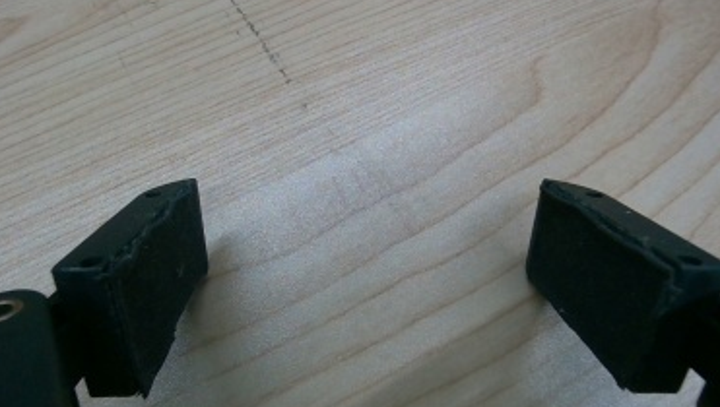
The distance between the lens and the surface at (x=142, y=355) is 7cm.
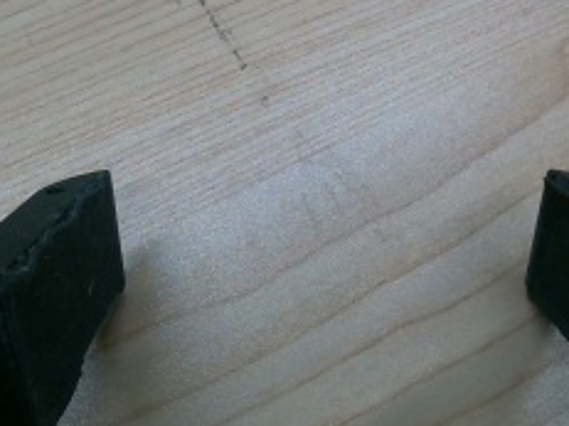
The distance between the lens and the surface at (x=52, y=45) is 13cm.
